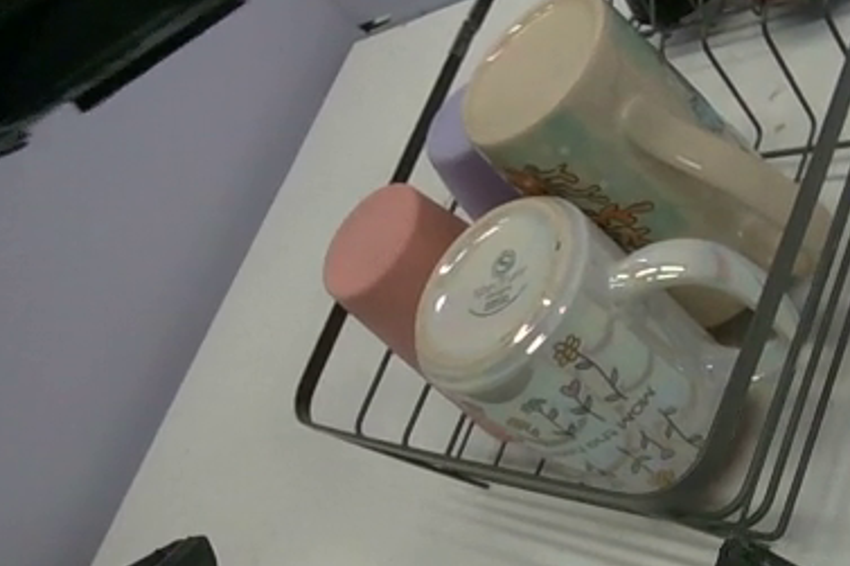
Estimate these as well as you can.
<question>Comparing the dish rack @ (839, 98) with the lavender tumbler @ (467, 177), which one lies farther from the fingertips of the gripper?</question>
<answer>The lavender tumbler.</answer>
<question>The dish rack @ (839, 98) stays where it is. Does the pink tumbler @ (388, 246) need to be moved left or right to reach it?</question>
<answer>Right.</answer>
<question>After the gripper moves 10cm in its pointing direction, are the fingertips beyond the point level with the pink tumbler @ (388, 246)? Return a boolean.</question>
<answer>False</answer>
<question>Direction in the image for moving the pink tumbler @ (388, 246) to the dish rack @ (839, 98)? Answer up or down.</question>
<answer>Up.</answer>
